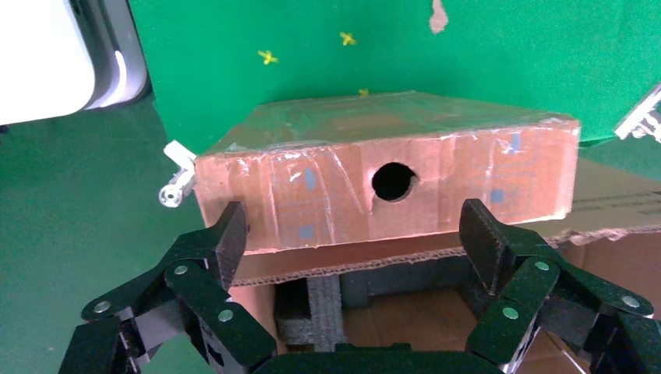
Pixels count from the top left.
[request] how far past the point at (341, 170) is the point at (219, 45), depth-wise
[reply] 0.20 m.
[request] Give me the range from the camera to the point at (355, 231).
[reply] 0.16 m.
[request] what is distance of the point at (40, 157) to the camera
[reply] 0.39 m.
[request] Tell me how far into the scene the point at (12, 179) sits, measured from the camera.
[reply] 0.40 m.
